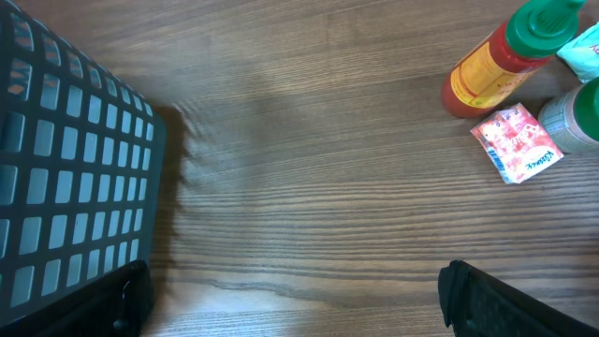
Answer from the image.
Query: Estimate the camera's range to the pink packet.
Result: 32.2cm
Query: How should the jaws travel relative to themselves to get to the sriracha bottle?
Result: right by 15.7cm, up by 4.8cm, forward by 18.0cm
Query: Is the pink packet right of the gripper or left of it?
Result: right
